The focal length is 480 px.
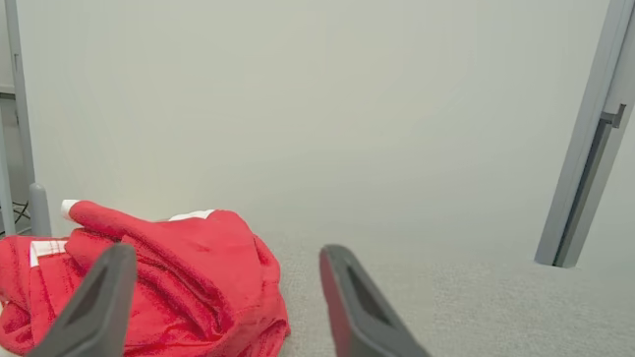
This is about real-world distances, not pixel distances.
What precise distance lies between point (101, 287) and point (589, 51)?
0.819m

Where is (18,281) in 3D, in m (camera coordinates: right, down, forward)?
(-0.212, 0.072, 0.310)

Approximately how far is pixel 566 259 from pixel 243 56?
0.634 metres

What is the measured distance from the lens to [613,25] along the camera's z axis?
29.38 inches

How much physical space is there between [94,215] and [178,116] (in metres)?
0.577

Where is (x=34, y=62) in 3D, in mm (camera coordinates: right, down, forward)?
(-554, -233, 896)

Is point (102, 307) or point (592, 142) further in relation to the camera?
point (592, 142)

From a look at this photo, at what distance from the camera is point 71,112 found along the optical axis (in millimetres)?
912

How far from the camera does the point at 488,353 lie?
1.159ft

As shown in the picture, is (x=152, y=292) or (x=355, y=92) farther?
(x=355, y=92)

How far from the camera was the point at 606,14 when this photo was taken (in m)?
0.742

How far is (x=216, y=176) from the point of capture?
0.900m

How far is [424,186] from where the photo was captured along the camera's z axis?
0.845 m

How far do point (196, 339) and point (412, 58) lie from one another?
63.2 cm

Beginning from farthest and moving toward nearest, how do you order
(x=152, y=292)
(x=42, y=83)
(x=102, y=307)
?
(x=42, y=83), (x=152, y=292), (x=102, y=307)

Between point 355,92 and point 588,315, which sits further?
point 355,92

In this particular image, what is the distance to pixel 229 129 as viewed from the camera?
2.857 ft

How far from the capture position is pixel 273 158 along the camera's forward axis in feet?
2.865

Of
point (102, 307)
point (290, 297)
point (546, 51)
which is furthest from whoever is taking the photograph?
point (546, 51)

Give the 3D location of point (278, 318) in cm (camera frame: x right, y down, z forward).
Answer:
(-2.6, 9.3, 31.5)

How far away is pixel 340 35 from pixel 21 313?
0.641 m

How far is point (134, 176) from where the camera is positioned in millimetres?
928

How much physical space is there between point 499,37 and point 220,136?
1.543 ft
